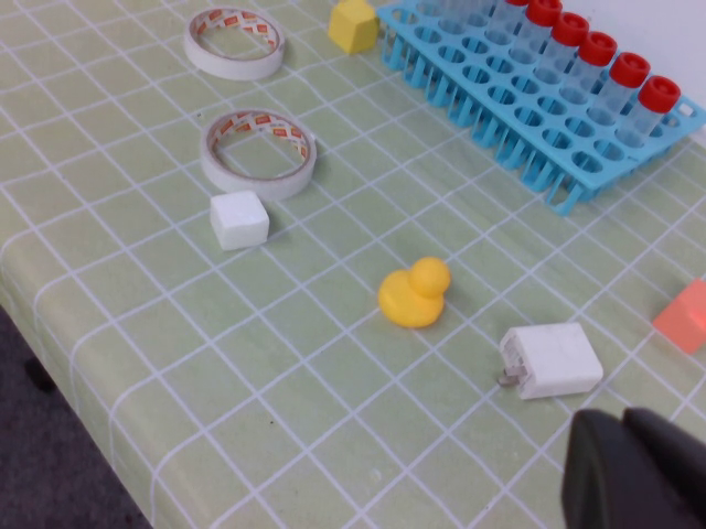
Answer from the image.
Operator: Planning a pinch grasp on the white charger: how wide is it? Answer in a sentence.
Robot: The white charger measures 61 millimetres across.
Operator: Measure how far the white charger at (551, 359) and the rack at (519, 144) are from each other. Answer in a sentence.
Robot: Between the white charger and the rack, the distance is 221 millimetres.
